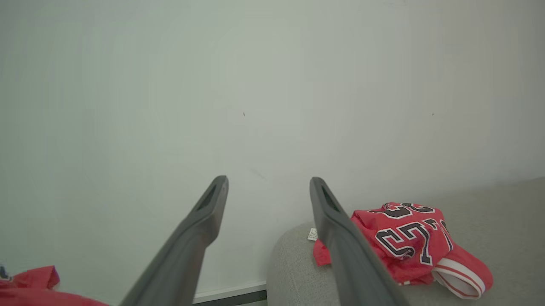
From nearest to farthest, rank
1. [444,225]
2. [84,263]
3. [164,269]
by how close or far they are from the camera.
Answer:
[164,269] → [444,225] → [84,263]

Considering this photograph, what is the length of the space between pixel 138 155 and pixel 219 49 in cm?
32.4

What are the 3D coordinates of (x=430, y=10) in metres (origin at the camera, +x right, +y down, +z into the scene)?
(0.424, -0.424, 0.517)

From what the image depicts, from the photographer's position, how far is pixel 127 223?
55.3 centimetres

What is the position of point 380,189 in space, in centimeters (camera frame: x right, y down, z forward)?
(34.5, 6.1, 64.9)

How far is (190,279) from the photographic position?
67mm

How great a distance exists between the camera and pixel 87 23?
16.58 inches

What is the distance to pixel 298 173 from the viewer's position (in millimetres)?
594

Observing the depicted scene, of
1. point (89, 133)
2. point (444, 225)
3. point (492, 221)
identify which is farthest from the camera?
point (89, 133)

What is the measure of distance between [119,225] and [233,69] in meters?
0.509

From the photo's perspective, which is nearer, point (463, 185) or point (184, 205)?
point (184, 205)

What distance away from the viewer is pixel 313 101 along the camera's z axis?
543mm

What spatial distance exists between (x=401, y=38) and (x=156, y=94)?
64.0 cm

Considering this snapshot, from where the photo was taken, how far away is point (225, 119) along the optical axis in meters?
0.522

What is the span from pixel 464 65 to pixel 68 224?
119.5 centimetres

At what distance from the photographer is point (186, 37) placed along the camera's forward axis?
46.0 cm

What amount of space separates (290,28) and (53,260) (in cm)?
88.5

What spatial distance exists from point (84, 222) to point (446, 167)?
3.571 feet

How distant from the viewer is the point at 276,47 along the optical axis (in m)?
0.494

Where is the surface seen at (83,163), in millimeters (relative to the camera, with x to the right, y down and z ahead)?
(-463, -17, 495)

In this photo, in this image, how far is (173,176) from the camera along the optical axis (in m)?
0.540

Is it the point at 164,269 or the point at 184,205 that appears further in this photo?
the point at 184,205

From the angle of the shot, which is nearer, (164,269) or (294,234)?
(164,269)
